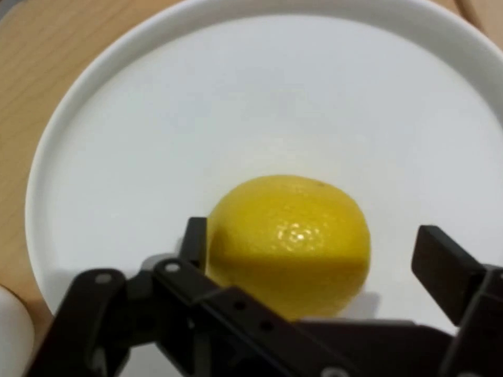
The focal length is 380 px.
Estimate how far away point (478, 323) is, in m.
0.089
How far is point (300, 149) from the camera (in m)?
0.190
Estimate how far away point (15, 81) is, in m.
0.178
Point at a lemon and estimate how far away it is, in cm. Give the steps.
Pixel: (287, 235)
Edges: (217, 204), (364, 281)
Apparent size = √((364 − 217)² + (281 − 204)²) = 166 px
Real size ≈ 7.2 cm
Distance = focal length × real size / apparent size = 380 × 7.2 / 166 = 16.5 cm
